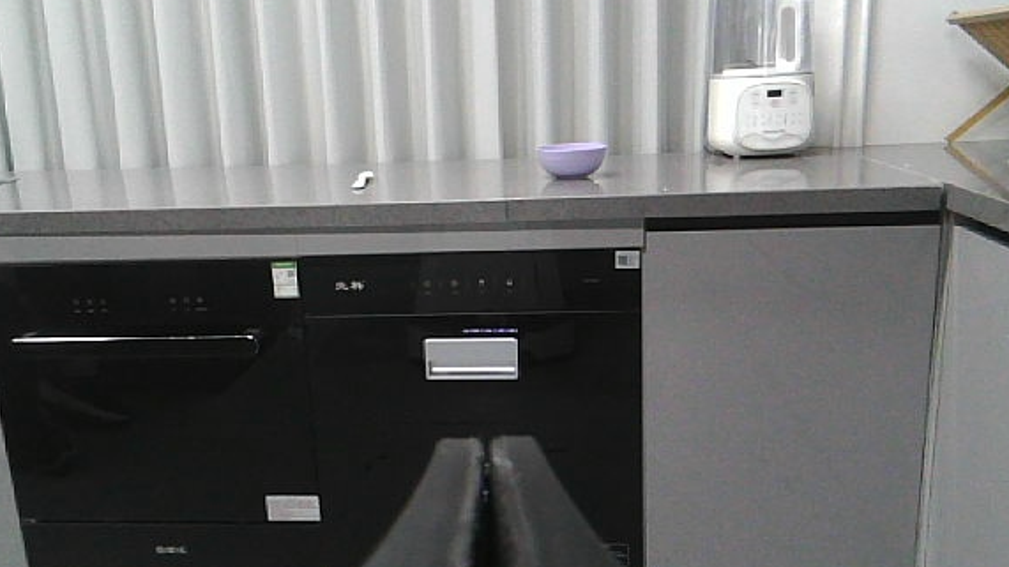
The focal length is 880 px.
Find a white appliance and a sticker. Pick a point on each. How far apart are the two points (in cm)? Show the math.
White appliance: pixel (758, 112), depth: about 177.5 cm
Sticker: pixel (299, 506), depth: about 163.4 cm
Offset across the image: about 117.3 cm
Depth offset = 177.5 - 163.4 = 14.1 cm
Distance = sqrt(offset across the image^2 + depth offset^2) = sqrt(117.3^2 + 14.1^2) = 118.1 cm
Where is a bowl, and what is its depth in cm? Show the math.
Location: (566, 159)
Edges: (539, 160), (601, 160)
Size in pixels = 601 - 539 = 62 px
True size: about 11.3 cm
Depth = focal length * true size / size in pixels = 880 * 11.3 / 62 = 160.4 cm
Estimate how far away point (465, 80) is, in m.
2.067
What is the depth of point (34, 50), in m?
2.152
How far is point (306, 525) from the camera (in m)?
1.645
